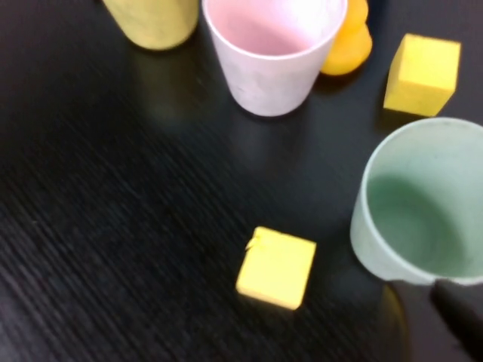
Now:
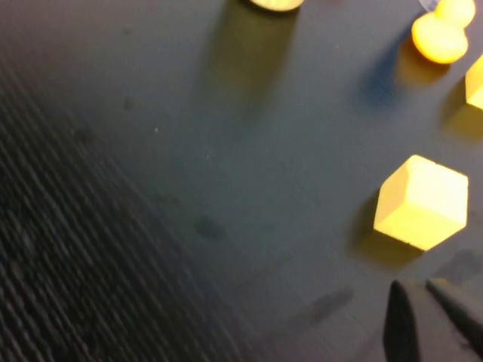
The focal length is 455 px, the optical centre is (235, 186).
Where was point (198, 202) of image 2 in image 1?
[83, 306]
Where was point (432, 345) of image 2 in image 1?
on the gripper
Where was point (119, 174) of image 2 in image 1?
[15, 290]
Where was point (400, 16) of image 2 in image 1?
hidden
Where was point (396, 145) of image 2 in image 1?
[293, 205]
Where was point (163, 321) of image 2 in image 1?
out of view
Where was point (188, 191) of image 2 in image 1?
[74, 296]
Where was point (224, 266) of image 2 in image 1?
out of view
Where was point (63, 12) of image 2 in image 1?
out of view
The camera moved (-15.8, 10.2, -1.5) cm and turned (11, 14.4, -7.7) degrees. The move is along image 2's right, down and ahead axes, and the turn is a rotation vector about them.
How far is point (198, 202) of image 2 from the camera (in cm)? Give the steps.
Same point in image 1: (83, 306)
Lens distortion: small
With the camera's turn undone = (83, 306) rotated by (-11, -14.4, 7.7) degrees = (-103, 395)
Disparity in x = -103 - 198 = -301 px
Pixels from centre = -103 - 235 = -338 px
Depth = (focal length * move right - pixels from centre * move ahead) / disparity = (455 * (-15.8) - (-338) * (-1.5)) / (-301) = (-7189 - 507) / (-301) = -7696 / (-301) = 25.6 cm
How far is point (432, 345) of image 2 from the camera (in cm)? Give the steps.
Same point in image 1: it moves with the camera, so can't triangulate
Depth by eye: about 8.4 cm
